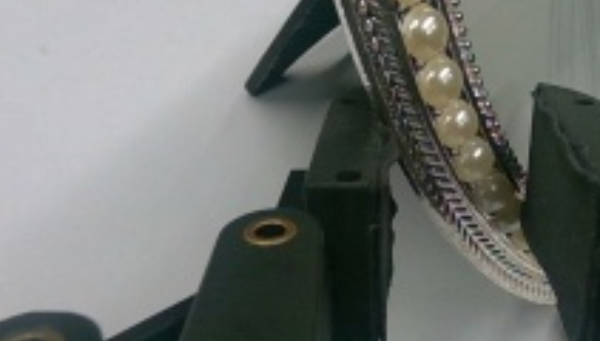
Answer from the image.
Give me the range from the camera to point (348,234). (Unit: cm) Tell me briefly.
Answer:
Point (348,234) sits 8.1 centimeters from the camera.
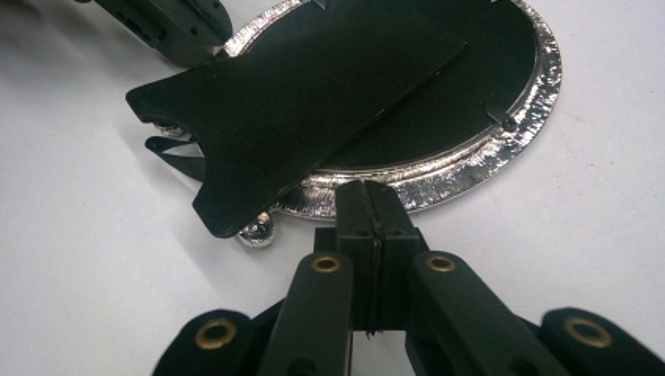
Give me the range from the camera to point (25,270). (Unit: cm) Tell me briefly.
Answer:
Point (25,270) sits 10.1 centimeters from the camera.
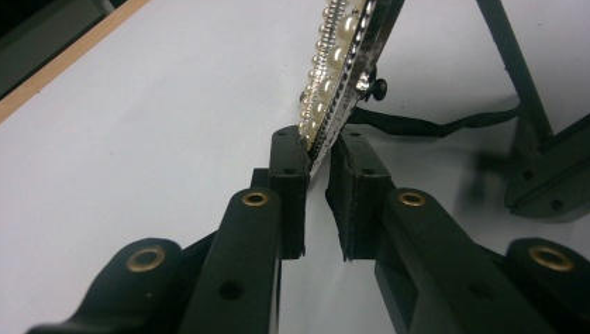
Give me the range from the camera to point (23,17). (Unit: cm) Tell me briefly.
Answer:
Point (23,17) sits 123.5 centimeters from the camera.
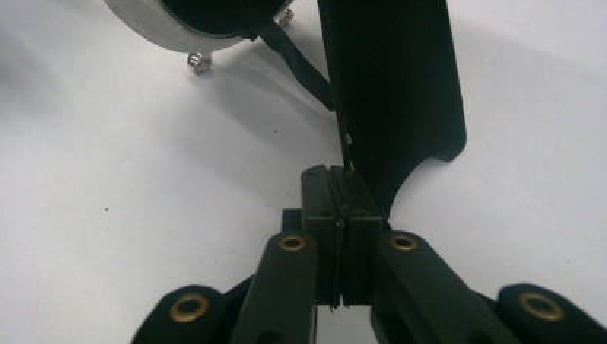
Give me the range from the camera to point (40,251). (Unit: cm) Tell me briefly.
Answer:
Point (40,251) sits 11.5 centimeters from the camera.
